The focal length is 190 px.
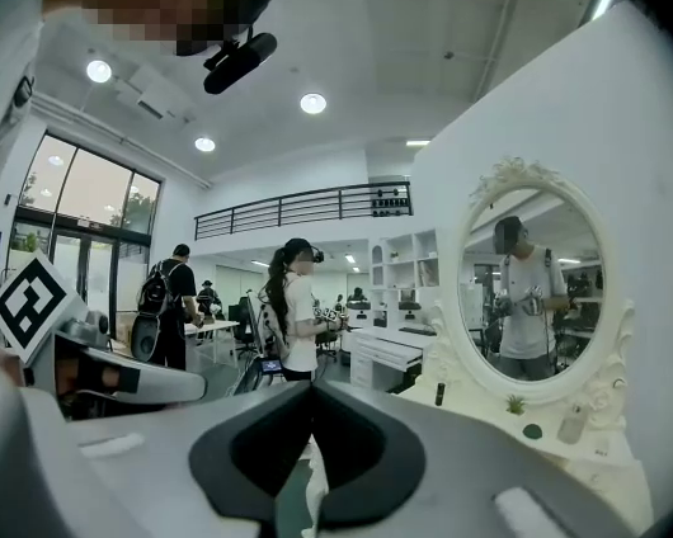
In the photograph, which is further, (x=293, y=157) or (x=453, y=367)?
(x=293, y=157)

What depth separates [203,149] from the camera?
156.10 inches

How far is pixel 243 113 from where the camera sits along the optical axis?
3524 millimetres

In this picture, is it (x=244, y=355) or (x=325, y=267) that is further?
(x=325, y=267)

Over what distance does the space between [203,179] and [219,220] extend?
1685 mm

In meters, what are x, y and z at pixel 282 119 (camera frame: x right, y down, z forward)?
(-1.164, -3.563, 3.851)

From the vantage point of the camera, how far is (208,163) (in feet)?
15.105

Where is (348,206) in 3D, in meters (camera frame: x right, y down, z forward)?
(0.292, -1.447, 4.369)

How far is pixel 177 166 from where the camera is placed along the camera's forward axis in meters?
4.057

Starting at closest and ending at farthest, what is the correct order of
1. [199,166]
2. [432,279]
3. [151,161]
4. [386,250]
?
[432,279] → [386,250] → [151,161] → [199,166]

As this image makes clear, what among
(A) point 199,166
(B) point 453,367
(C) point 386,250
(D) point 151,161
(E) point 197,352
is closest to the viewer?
(B) point 453,367

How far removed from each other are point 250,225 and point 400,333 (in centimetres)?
432.7

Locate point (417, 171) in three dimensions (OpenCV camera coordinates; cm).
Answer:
(147.1, -174.7, 323.3)

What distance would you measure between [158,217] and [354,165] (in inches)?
210.67

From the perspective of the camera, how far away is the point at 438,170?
7.272 feet

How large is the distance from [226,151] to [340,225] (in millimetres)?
3851

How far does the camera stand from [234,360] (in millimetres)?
2648

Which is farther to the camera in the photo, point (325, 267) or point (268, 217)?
point (325, 267)

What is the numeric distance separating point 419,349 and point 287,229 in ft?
12.413

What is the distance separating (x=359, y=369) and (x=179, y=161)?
6804 millimetres

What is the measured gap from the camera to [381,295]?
2574mm

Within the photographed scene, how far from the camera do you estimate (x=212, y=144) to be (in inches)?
155.46

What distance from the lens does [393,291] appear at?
243.5cm
